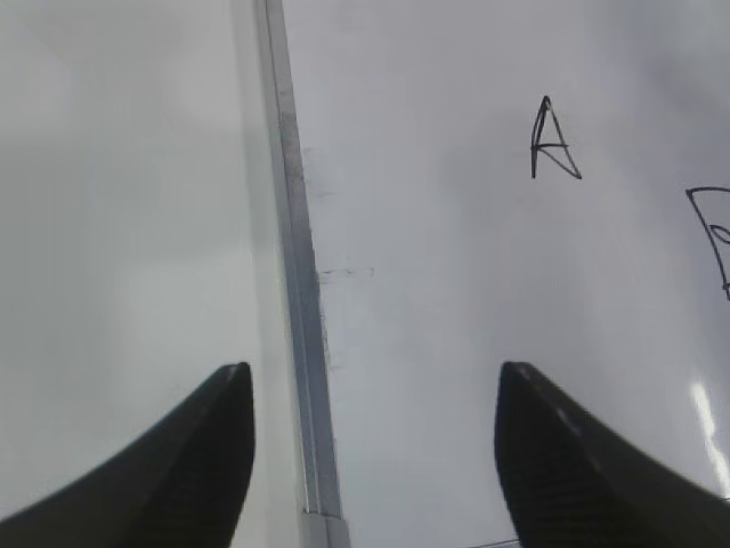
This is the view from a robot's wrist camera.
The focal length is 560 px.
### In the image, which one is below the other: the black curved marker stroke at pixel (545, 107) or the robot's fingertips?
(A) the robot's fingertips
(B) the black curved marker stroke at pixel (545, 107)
A

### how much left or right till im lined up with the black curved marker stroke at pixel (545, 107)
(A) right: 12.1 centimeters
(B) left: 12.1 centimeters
A

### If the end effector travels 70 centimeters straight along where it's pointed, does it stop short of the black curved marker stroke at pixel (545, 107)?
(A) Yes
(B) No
B

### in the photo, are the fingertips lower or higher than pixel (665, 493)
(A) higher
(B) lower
A

